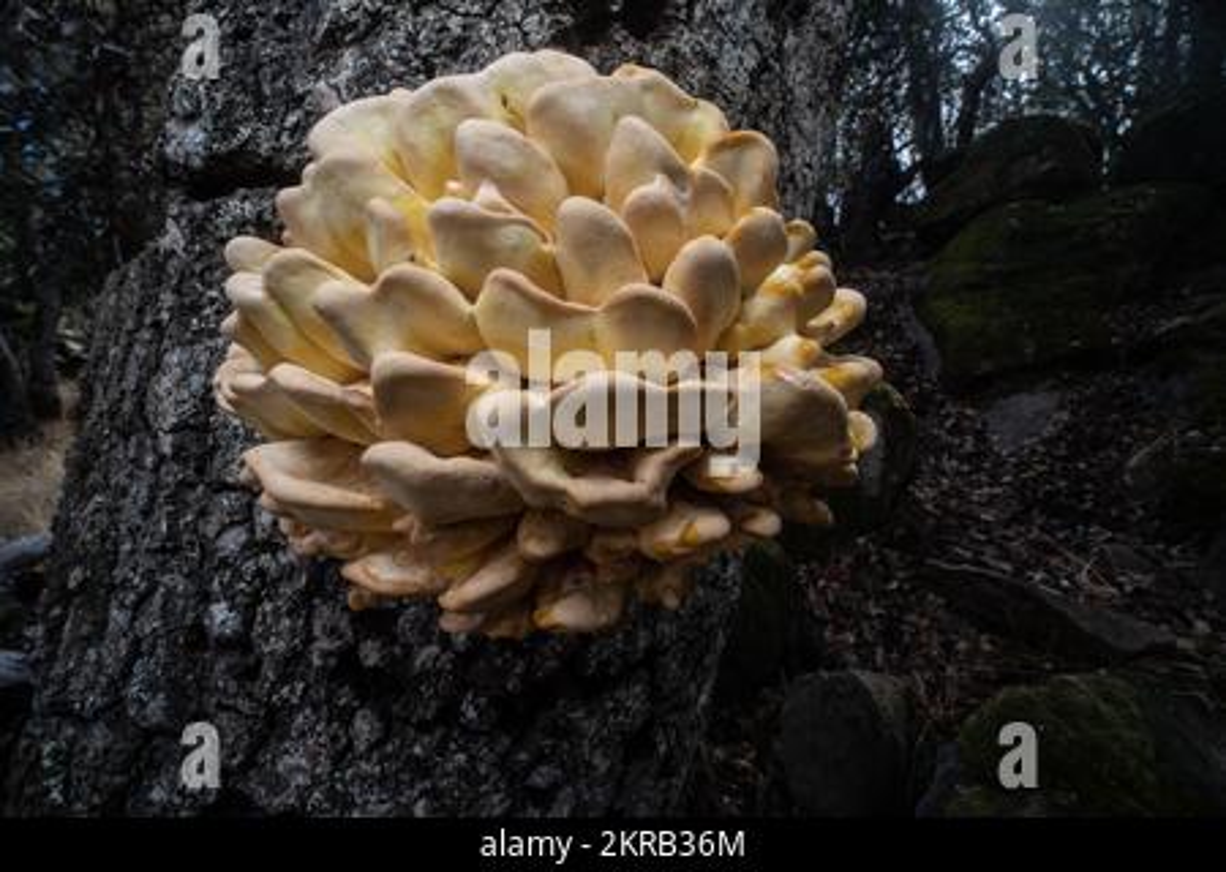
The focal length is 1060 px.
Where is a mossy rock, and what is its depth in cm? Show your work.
Pixel: (1050, 276)
Edge pixels: (933, 333), (1208, 194)
Span in the image = √((1208 − 933)² + (333 − 194)²) = 308 px
Real span ≈ 130.0 cm
Depth = focal length × real span / span in the image = 1060 × 130.0 / 308 = 447.4 cm
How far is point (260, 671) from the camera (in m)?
1.553
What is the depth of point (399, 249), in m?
1.427
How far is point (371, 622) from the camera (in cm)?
155.2
